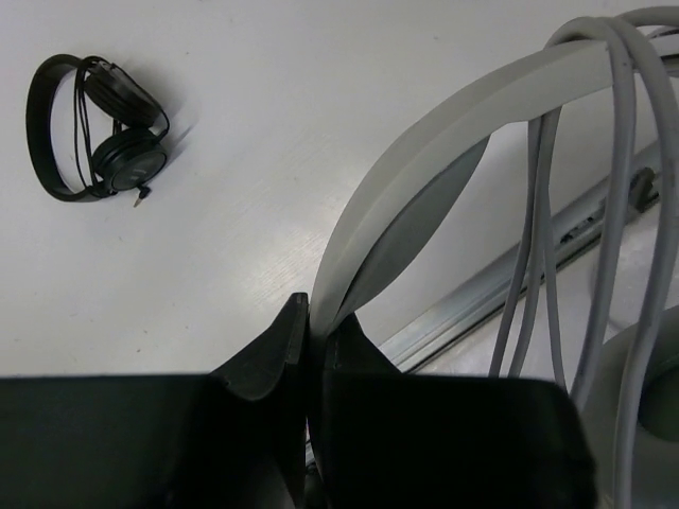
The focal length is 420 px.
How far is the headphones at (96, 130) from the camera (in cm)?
40.8
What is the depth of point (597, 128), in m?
0.365
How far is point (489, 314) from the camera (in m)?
0.406
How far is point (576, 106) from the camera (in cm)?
36.6
